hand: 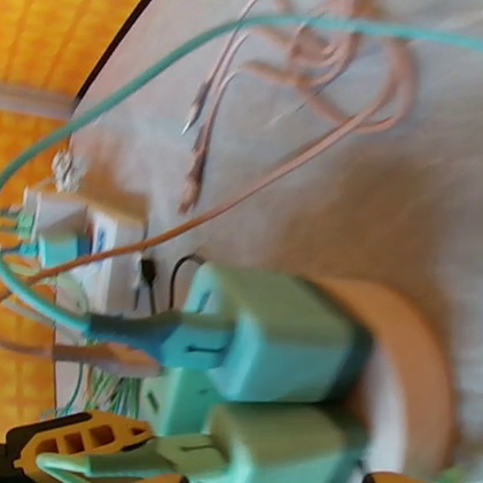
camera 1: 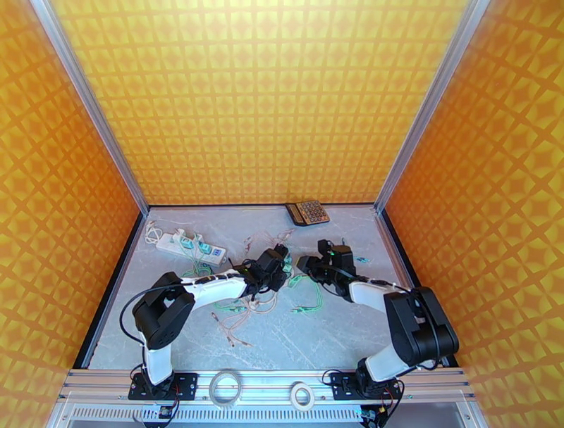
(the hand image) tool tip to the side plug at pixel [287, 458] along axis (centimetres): 2.2
